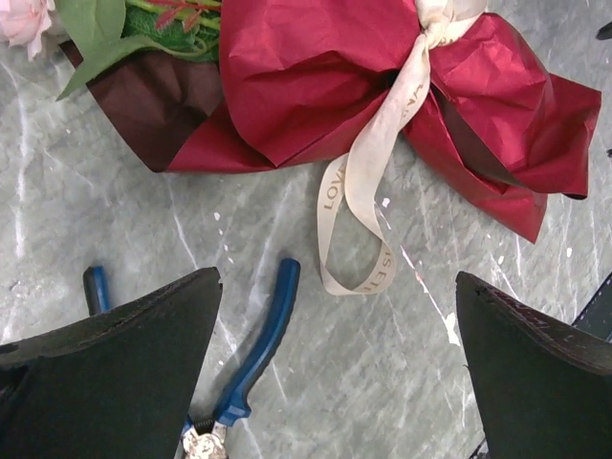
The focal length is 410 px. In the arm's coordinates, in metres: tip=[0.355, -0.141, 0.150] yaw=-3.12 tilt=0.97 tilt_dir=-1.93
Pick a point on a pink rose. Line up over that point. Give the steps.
Pink rose: pixel (14, 21)
Spot straight below the gripper: (242, 255)
Gap right in the picture ≈ -0.109 m
Gap up in the picture ≈ 0.103 m
Picture right, in the arm's axes = (cos(yaw), sin(yaw)) = (cos(-3.12), sin(-3.12)) = (-1.000, -0.022)
Picture up, in the arm's axes = (-sin(yaw), cos(yaw)) = (0.022, -1.000)
Move = gap right × picture right + gap up × picture up = -0.109 × (-1.000, -0.022) + 0.103 × (0.022, -1.000) = (0.111, -0.101) m
Target = tip + move = (0.355, -0.141) + (0.111, -0.101) = (0.466, -0.242) m
Distance to move = √(0.111² + (-0.101)²) = 0.150 m
Lined up before moving (within 0.02 m)? 0.150 ≥ 0.02, so no
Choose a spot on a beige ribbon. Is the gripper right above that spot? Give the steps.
Beige ribbon: pixel (372, 142)
Spot straight below the gripper: (242, 255)
Gap right in the picture ≈ 0.069 m
Gap up in the picture ≈ 0.072 m
Picture right, in the arm's axes = (cos(yaw), sin(yaw)) = (cos(-3.12), sin(-3.12)) = (-1.000, -0.022)
Picture up, in the arm's axes = (-sin(yaw), cos(yaw)) = (0.022, -1.000)
Move = gap right × picture right + gap up × picture up = 0.069 × (-1.000, -0.022) + 0.072 × (0.022, -1.000) = (-0.067, -0.074) m
Target = tip + move = (0.355, -0.141) + (-0.067, -0.074) = (0.288, -0.215) m
Distance to move = √((-0.067)² + (-0.074)²) = 0.100 m
Lined up (within 0.02 m)? 0.100 ≥ 0.02, so no
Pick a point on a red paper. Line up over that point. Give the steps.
Red paper: pixel (313, 52)
Spot straight below the gripper: (242, 255)
Gap right in the picture ≈ 0.021 m
Gap up in the picture ≈ 0.114 m
Picture right, in the arm's axes = (cos(yaw), sin(yaw)) = (cos(-3.12), sin(-3.12)) = (-1.000, -0.022)
Picture up, in the arm's axes = (-sin(yaw), cos(yaw)) = (0.022, -1.000)
Move = gap right × picture right + gap up × picture up = 0.021 × (-1.000, -0.022) + 0.114 × (0.022, -1.000) = (-0.018, -0.114) m
Target = tip + move = (0.355, -0.141) + (-0.018, -0.114) = (0.337, -0.255) m
Distance to move = √((-0.018)² + (-0.114)²) = 0.115 m
Lined up before moving (within 0.02 m)? 0.115 ≥ 0.02, so no
